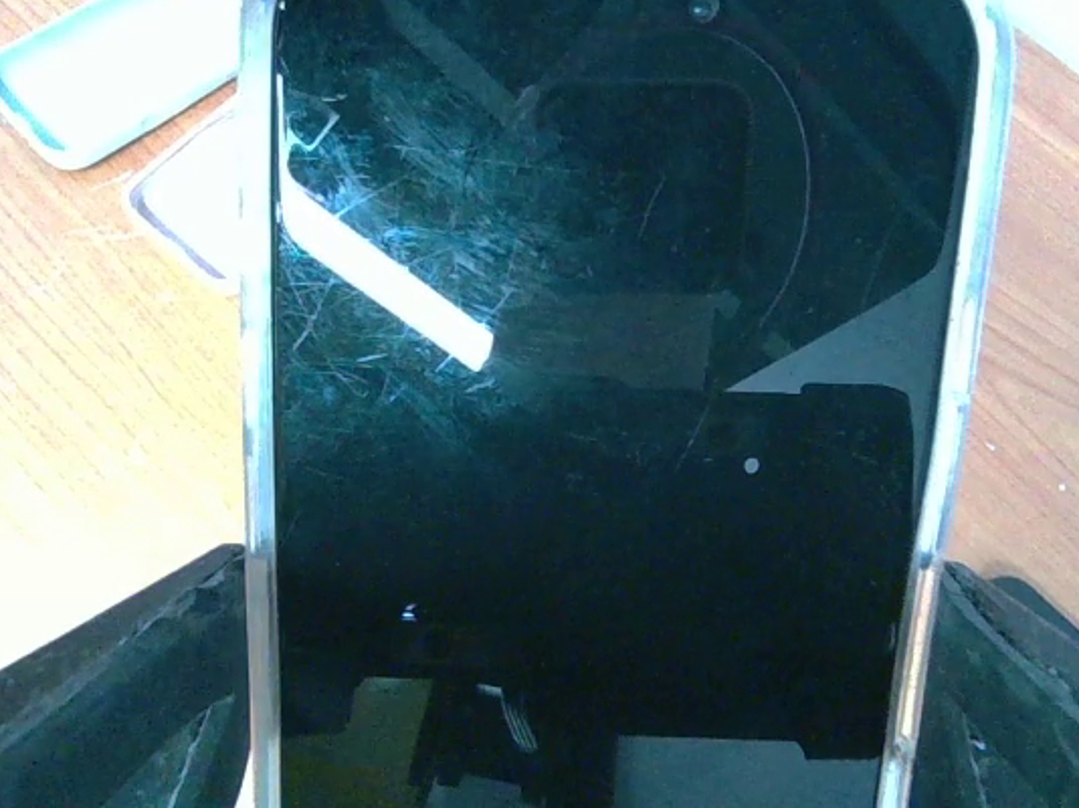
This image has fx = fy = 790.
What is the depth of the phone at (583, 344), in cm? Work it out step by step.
Physical size ≈ 7.4 cm
Opposite edges: (245, 342), (975, 347)
Size in pixels = sqrt((975 - 245)^2 + (347 - 342)^2) = 730 px
Depth = focal length * physical size / size in pixels = 790 * 7.4 / 730 = 8.0 cm
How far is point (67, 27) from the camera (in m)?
0.386
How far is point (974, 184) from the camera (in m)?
0.077
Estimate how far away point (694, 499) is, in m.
0.083
